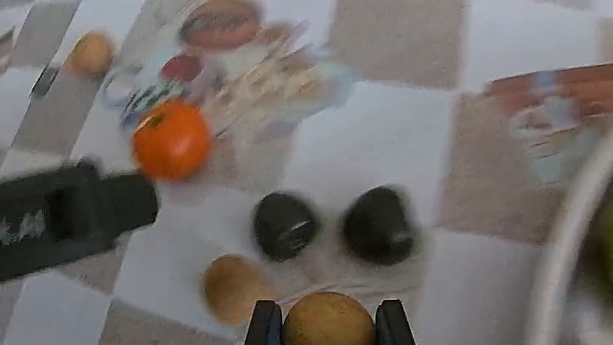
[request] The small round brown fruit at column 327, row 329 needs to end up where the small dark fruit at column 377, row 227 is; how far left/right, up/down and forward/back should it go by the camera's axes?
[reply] 0.7 in to the right, then 0.9 in up, then 1.8 in forward
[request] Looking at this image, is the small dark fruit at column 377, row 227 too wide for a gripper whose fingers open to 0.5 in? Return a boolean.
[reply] true
